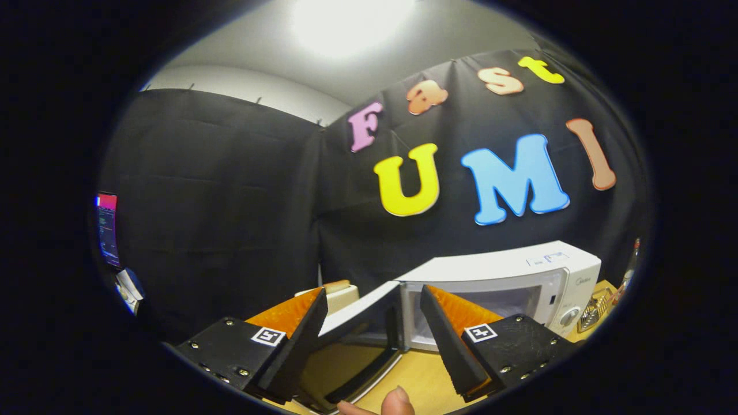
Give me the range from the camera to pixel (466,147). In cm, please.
Looks like 57.3 cm.
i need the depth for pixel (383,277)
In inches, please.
Depth: 30.2 in.
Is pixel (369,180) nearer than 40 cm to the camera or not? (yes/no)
no
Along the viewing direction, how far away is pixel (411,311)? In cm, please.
31.3 cm.
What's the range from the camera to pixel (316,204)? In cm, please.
103.0 cm.
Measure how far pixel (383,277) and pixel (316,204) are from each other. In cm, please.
Best guess: 58.7 cm.
